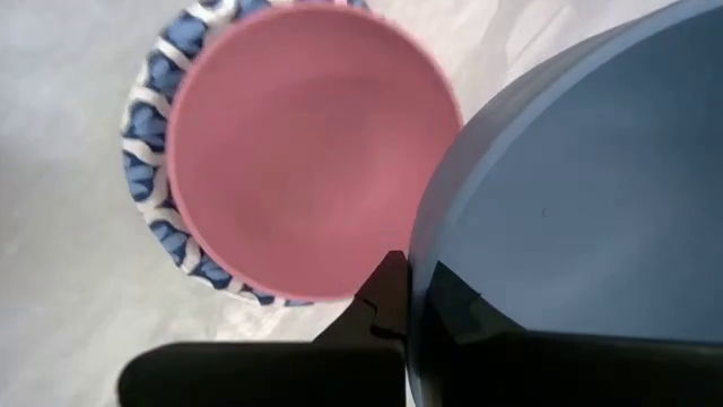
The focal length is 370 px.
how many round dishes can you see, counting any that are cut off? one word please two
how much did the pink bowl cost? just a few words can't tell from a photo
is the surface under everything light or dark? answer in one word light
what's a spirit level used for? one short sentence it's used to check whether a surface is perfectly horizontal or vertical.
Which one is farther, camera-wise: the pink bowl at (305,147) or the point at (403,53)? Format: JSON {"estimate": "pink bowl at (305,147)"}
